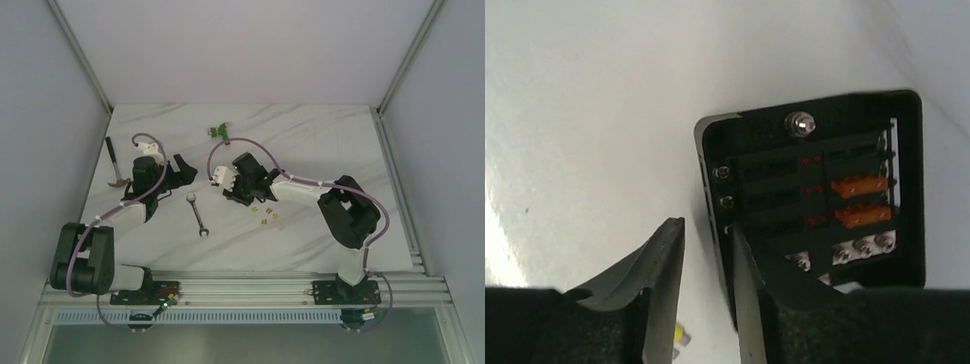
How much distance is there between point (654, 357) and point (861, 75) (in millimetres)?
145

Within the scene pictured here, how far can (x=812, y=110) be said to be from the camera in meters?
0.149

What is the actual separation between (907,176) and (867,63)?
55 millimetres

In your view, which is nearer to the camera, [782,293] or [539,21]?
[782,293]

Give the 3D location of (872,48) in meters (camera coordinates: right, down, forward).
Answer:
(0.064, -0.059, 0.166)

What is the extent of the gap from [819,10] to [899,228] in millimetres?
97

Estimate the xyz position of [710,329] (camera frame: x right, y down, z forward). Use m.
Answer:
(-0.008, 0.073, 0.183)

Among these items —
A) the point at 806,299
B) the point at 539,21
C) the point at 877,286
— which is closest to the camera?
the point at 806,299

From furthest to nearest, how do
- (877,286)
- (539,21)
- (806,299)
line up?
(877,286)
(539,21)
(806,299)

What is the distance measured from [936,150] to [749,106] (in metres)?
0.096

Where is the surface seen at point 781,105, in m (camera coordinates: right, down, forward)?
(0.022, -0.030, 0.149)

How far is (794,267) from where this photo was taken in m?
0.095

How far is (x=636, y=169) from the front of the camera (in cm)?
15.9

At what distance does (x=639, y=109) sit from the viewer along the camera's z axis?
0.505 feet

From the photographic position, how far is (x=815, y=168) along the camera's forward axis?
145mm

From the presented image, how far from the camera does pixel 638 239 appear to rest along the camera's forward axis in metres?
0.166

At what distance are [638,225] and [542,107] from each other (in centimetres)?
6.4

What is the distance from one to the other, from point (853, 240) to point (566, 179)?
121mm

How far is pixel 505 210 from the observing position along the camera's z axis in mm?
153

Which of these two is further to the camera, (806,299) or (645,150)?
(645,150)

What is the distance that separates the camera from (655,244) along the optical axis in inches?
4.30

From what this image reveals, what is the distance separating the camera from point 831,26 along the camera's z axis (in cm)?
16.1
